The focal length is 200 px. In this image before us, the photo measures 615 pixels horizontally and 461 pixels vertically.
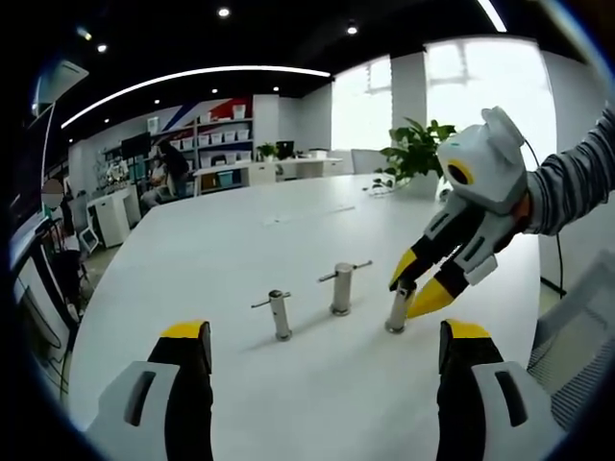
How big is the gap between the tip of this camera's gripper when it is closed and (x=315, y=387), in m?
0.08

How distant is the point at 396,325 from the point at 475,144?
19.2 centimetres

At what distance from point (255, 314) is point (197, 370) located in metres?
0.18

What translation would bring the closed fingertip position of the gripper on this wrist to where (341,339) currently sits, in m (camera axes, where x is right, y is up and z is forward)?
(0.020, -0.053, 0.083)

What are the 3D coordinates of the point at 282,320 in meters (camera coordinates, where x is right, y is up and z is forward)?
(-0.037, -0.084, 0.187)

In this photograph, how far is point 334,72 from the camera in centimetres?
351.6

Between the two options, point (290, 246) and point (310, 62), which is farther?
point (310, 62)

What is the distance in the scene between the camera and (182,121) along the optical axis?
3.64m

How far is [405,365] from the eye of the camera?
16.0 centimetres

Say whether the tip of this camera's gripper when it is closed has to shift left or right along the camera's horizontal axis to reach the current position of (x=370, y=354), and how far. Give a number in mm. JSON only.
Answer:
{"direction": "right", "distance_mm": 48}

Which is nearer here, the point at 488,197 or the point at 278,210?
the point at 488,197

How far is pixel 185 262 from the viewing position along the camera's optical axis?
1.095ft

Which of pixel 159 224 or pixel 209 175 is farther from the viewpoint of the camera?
pixel 209 175

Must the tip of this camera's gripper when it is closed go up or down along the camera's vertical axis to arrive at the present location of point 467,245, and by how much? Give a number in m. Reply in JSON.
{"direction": "up", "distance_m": 0.050}

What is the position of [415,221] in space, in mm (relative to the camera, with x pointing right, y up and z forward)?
(273, 42, 537)

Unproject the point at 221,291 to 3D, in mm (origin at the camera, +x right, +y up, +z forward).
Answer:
(-145, -82, 266)

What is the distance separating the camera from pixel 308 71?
3230 mm

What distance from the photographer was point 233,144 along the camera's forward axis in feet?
14.16

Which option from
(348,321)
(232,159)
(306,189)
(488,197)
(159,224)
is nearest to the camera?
(488,197)

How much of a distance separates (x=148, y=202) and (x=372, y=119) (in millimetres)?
4379

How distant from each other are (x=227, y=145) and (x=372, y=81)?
3569 mm

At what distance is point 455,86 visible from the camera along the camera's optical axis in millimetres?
1639

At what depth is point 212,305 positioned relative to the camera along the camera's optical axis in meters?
0.24

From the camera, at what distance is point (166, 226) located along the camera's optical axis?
0.52 meters

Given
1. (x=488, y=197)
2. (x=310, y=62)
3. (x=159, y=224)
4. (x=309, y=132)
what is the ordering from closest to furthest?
(x=488, y=197) < (x=159, y=224) < (x=310, y=62) < (x=309, y=132)

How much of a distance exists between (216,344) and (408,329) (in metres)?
0.22

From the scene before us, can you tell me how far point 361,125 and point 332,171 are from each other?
3.650ft
